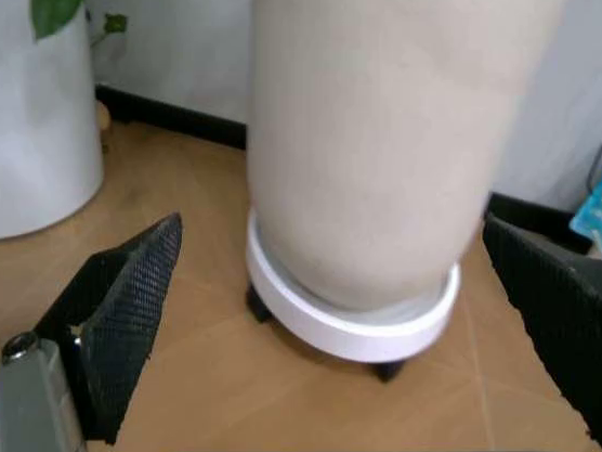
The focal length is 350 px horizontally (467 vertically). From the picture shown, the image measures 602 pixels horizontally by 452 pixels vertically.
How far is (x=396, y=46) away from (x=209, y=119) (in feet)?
2.587

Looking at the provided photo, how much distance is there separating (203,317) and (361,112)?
16.01 inches

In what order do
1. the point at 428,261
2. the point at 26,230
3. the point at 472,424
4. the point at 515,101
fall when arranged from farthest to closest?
the point at 26,230 > the point at 472,424 > the point at 428,261 > the point at 515,101

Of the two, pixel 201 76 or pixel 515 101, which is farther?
pixel 201 76

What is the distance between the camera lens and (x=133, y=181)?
86.6 centimetres

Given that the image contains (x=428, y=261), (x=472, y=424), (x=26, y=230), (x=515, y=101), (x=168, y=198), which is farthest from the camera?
(x=168, y=198)

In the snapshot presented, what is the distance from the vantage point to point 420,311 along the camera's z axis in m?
0.556

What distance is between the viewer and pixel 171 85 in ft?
3.368

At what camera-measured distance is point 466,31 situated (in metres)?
0.338

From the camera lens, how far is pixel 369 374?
1.977ft

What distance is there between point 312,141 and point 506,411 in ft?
1.585

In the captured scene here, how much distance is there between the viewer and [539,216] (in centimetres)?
95.0

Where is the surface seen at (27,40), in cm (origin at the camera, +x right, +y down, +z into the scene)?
(-45.9, -23.3, 57.0)

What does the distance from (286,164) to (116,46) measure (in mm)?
814

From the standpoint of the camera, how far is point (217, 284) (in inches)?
26.93

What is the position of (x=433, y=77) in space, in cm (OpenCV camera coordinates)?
(13.5, -11.4, 35.7)

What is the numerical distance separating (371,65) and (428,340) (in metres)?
0.355

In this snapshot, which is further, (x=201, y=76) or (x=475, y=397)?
(x=201, y=76)

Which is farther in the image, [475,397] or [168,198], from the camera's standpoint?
[168,198]

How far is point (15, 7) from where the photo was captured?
0.541 metres

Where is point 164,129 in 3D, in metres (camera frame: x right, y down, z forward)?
(-0.420, -0.222, 1.060)

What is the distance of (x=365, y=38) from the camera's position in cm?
35.5

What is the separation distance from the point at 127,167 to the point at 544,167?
3.558ft
